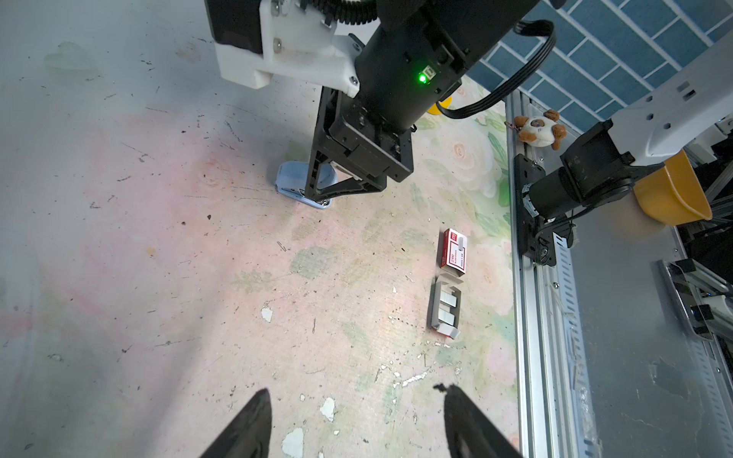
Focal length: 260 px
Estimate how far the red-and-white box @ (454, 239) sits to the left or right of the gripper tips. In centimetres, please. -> 13.1 right
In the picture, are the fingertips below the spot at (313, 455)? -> no
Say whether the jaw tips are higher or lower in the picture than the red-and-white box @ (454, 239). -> lower
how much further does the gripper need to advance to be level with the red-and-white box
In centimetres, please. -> 24.1
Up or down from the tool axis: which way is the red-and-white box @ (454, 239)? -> down
